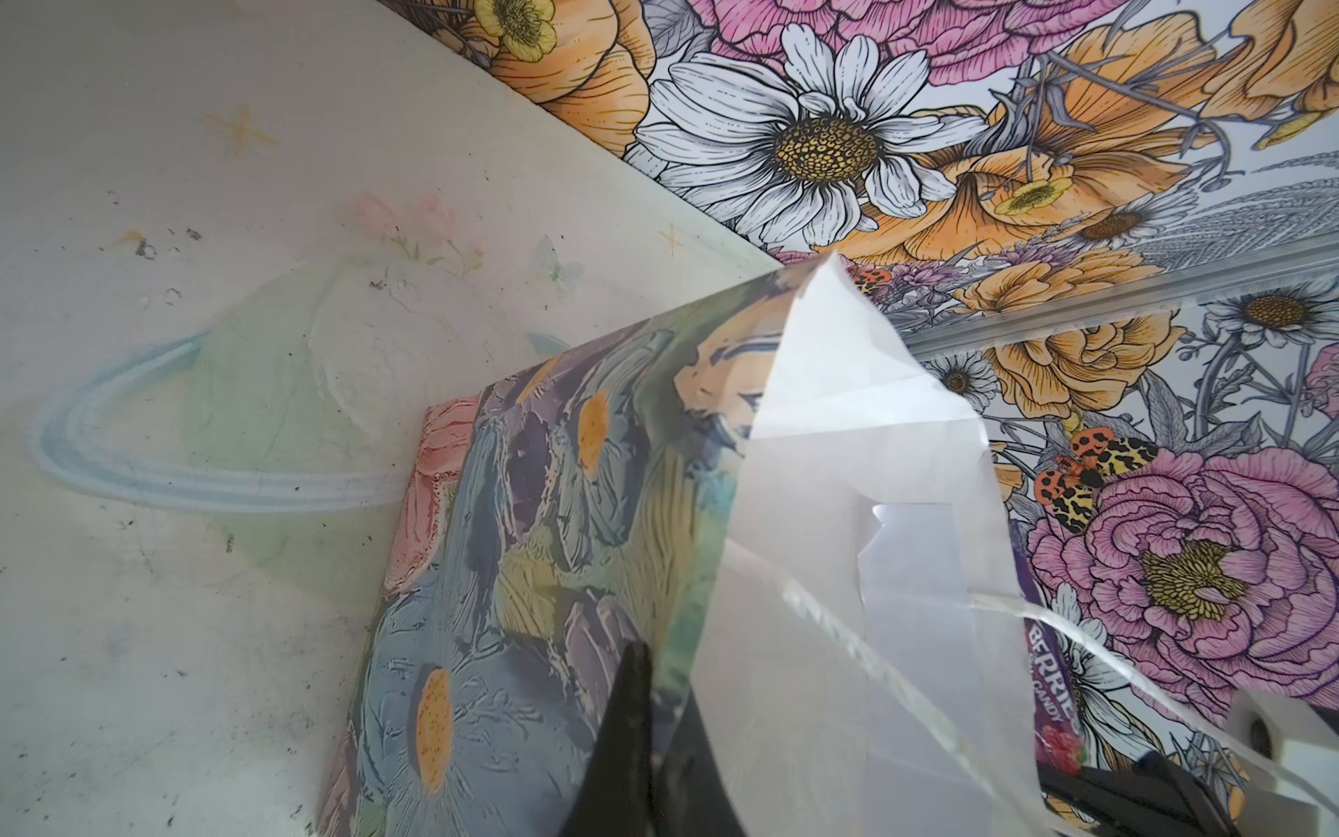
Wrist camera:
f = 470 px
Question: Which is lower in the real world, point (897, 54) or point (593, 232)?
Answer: point (593, 232)

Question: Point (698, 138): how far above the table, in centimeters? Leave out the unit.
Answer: 5.3

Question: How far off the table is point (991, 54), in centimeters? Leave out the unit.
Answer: 26.0

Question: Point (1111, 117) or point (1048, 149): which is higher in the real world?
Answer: point (1111, 117)

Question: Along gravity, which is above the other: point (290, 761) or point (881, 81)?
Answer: point (881, 81)

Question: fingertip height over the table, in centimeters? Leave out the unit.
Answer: 23.3

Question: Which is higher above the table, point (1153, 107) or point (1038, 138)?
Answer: point (1153, 107)

